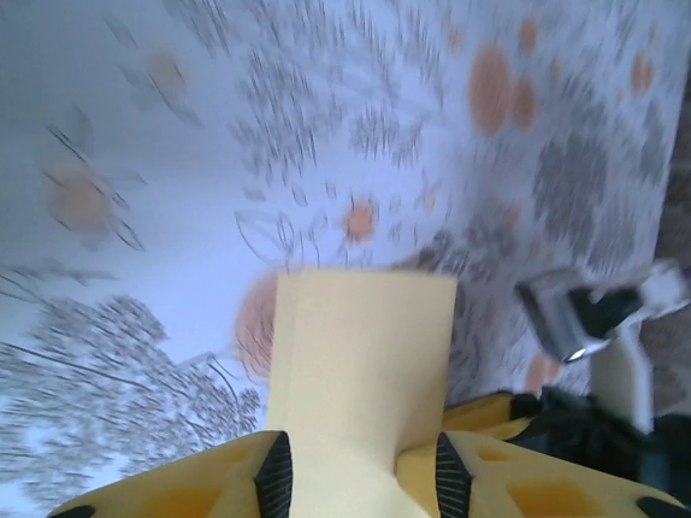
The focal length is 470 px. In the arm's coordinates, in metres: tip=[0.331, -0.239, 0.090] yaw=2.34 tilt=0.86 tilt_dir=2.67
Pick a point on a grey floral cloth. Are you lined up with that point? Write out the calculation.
Grey floral cloth: at (176, 146)
Going straight down, the gripper lands at: (179, 361)
Offset right in the image ≈ 0.005 m
Offset up in the image ≈ 0.065 m
Image right, in the arm's axes = (cos(yaw), sin(yaw)) = (cos(2.34), sin(2.34)) = (-0.696, 0.718)
Image up, in the arm's axes = (-sin(yaw), cos(yaw)) = (-0.718, -0.696)
Move = offset right × image right + offset up × image up = 0.005 × (-0.696, 0.718) + 0.065 × (-0.718, -0.696) = (-0.050, -0.042) m
Target = tip + move = (0.331, -0.239) + (-0.050, -0.042) = (0.281, -0.281) m
Distance to move = √((-0.050)² + (-0.042)²) = 0.065 m
Lined up (within 0.02 m)? 0.065 ≥ 0.02, so no
